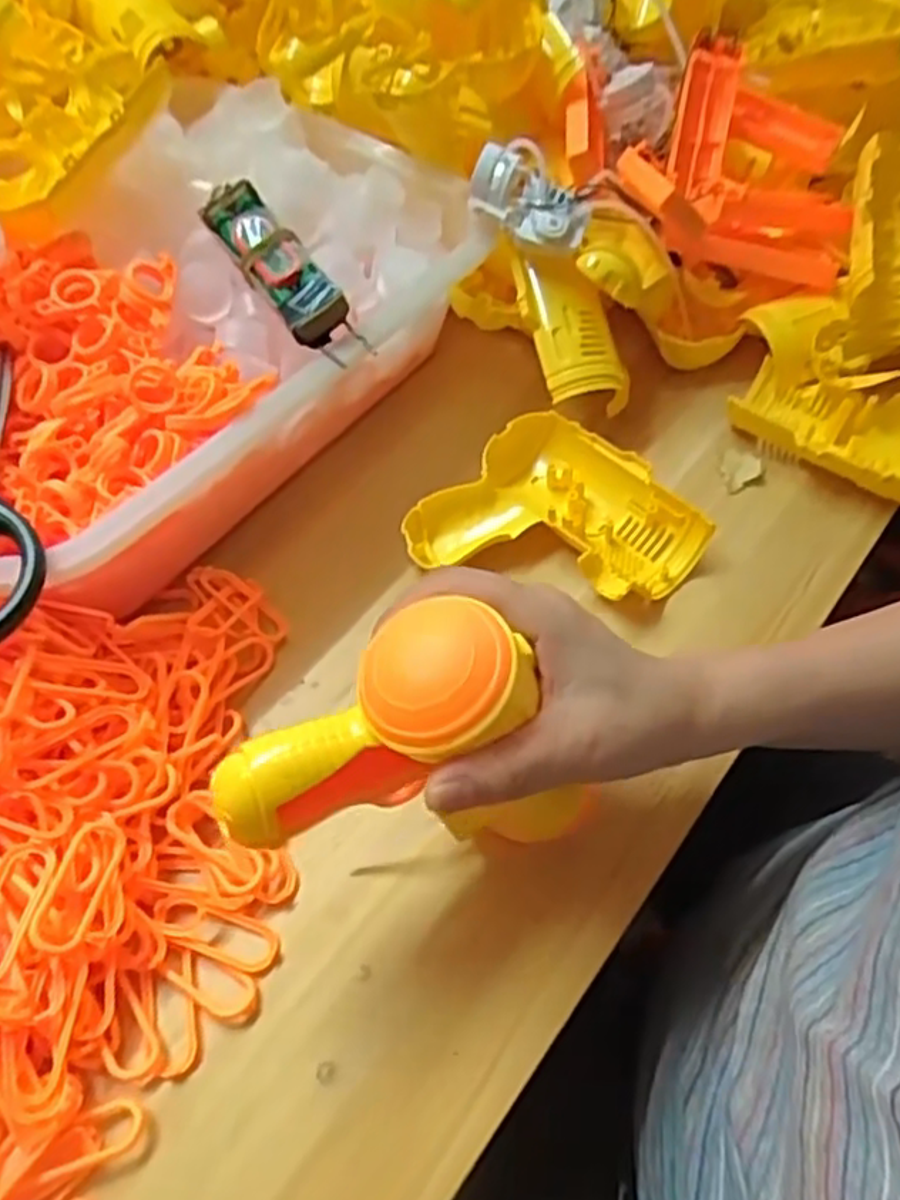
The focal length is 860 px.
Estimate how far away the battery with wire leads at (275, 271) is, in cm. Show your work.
Endpoints: (232, 181), (368, 350)
Real span: about 11.1 cm
Apparent span = sqrt((368 - 232)^2 + (350 - 181)^2) = 217 px
Depth = focal length * real span / apparent span = 860 * 11.1 / 217 = 44.0 cm
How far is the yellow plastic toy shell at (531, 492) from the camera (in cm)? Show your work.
Endpoints: (419, 501), (706, 548)
Real span: about 15.9 cm
Apparent span = sqrt((706 - 419)^2 + (548 - 501)^2) = 291 px
Depth = focal length * real span / apparent span = 860 * 15.9 / 291 = 47.0 cm
